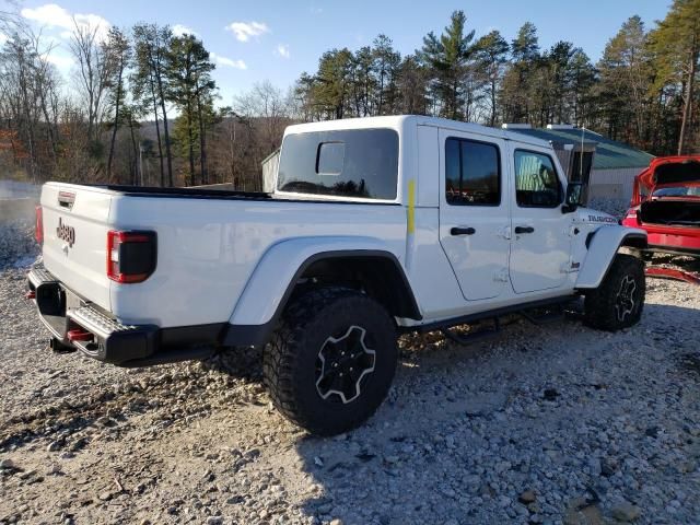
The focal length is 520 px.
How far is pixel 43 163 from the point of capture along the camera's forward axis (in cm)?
4194

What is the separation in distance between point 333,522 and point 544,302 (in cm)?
314

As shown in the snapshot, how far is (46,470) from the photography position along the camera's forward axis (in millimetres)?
2936

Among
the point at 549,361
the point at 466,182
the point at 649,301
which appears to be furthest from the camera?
the point at 649,301

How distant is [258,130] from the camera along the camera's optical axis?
49750 mm

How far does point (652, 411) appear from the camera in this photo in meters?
3.71

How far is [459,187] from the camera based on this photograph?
3873 millimetres

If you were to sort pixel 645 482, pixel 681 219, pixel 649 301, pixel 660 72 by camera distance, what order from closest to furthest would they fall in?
pixel 645 482
pixel 649 301
pixel 681 219
pixel 660 72

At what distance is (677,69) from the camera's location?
40719 millimetres

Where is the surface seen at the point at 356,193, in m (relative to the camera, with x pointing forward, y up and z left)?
(3.92, 0.53, -0.05)

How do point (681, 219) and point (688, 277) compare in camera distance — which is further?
point (681, 219)

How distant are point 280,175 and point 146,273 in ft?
8.00

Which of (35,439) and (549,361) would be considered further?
(549,361)

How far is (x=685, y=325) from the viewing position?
19.2 feet

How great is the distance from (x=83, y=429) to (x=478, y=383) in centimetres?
291

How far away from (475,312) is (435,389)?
693 mm

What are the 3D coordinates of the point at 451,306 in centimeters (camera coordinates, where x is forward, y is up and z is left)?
(386, -33, -75)

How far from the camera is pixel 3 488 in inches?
109

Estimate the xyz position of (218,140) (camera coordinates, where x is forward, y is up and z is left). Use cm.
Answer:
(5166, 1218, 1317)

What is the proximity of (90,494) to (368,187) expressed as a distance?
2569 millimetres

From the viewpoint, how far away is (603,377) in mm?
4312

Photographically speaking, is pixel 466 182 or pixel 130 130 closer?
pixel 466 182

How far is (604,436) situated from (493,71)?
2093 inches
